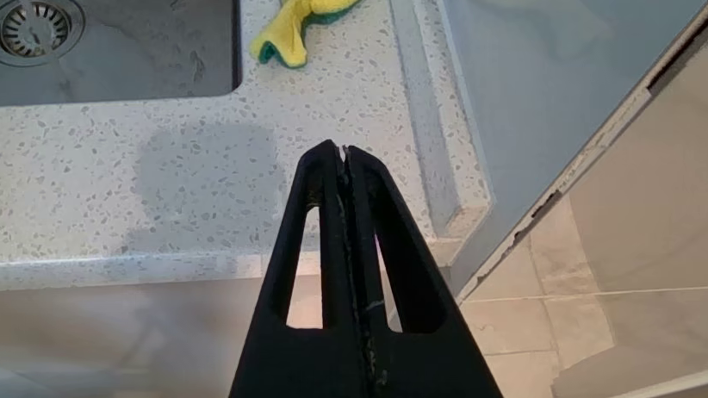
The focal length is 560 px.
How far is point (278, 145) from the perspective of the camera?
1.053ft

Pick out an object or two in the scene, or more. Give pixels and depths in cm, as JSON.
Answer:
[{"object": "sponge", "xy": [310, 1], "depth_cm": 35.3}]

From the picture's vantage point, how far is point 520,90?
0.244m

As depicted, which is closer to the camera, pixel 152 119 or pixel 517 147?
pixel 517 147

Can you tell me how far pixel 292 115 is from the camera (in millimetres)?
332

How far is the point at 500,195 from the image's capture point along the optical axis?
27.2 centimetres

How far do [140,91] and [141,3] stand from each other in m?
0.142

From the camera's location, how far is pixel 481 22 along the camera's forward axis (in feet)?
0.920

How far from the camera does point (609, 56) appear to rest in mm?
183

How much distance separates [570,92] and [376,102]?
15.4 centimetres

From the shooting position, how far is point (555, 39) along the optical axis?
21.5 centimetres

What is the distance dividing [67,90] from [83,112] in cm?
30.9

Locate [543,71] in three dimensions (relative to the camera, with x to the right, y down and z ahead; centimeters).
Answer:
(7.3, -5.0, 22.5)

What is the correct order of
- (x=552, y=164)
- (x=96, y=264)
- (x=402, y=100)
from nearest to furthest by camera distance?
(x=552, y=164) → (x=96, y=264) → (x=402, y=100)

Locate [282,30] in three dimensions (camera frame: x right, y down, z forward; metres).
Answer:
(-0.044, -0.102, 0.332)

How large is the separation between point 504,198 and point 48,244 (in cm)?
23.4

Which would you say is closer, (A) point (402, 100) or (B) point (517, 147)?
(B) point (517, 147)

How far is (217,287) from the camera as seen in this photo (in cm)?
35.9
